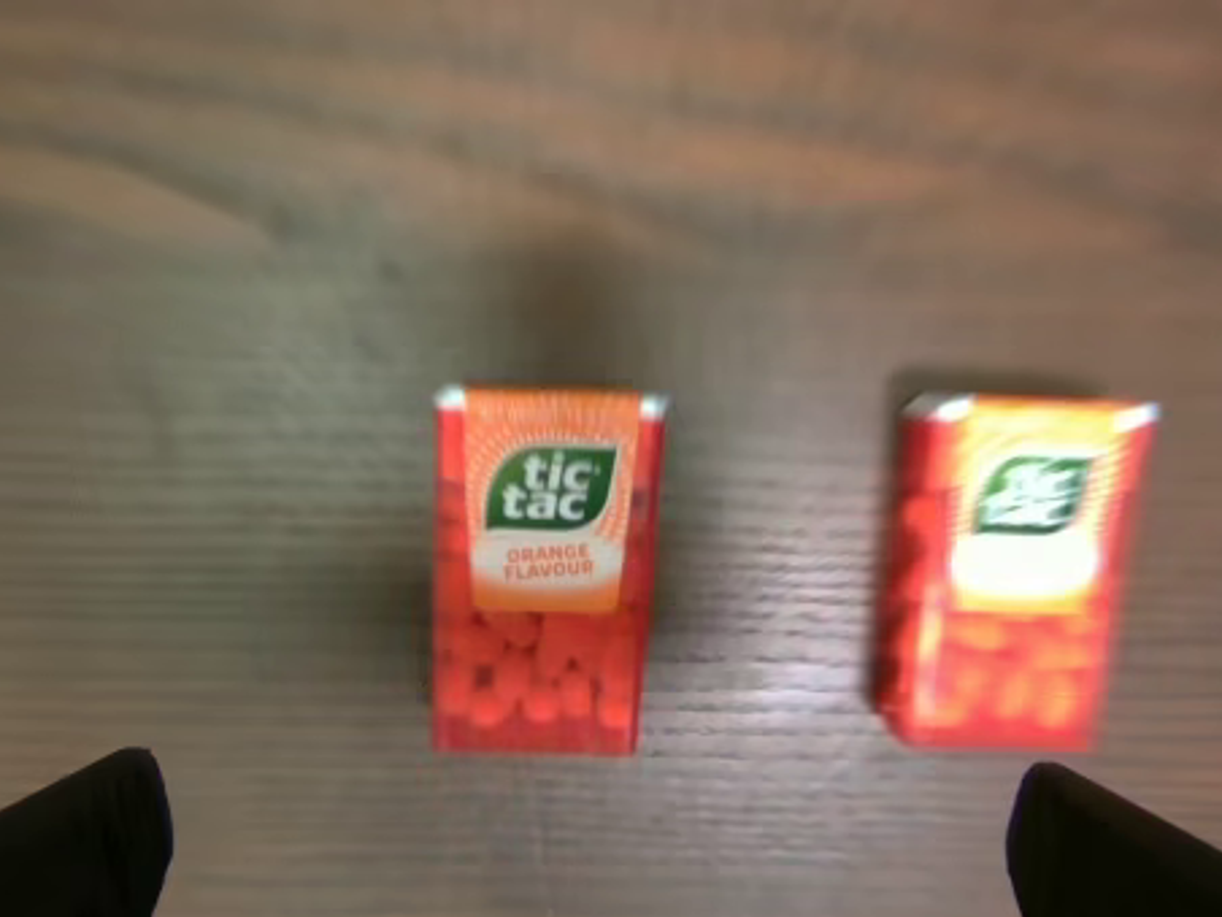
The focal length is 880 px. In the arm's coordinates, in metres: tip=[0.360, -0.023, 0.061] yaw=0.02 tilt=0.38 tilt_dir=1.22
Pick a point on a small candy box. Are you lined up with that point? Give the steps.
Small candy box: pixel (550, 455)
Where the gripper would land: (546, 656)
Offset right in the picture ≈ 0.001 m
Offset up in the picture ≈ 0.036 m
Picture right, in the arm's axes = (cos(yaw), sin(yaw)) = (cos(0.02), sin(0.02)) = (1.000, 0.020)
Picture up, in the arm's axes = (-sin(yaw), cos(yaw)) = (-0.020, 1.000)
Move = offset right * picture right + offset up * picture up = 0.001 * (1.000, 0.020) + 0.036 * (-0.020, 1.000) = (0.000, 0.036) m
Goal = tip + move = (0.360, -0.023) + (0.000, 0.036) = (0.360, 0.013) m
Length of the move = sqrt(0.000^2 + 0.036^2) = 0.036 m
Lined up (within 0.02 m)? 0.036 >= 0.02, so no
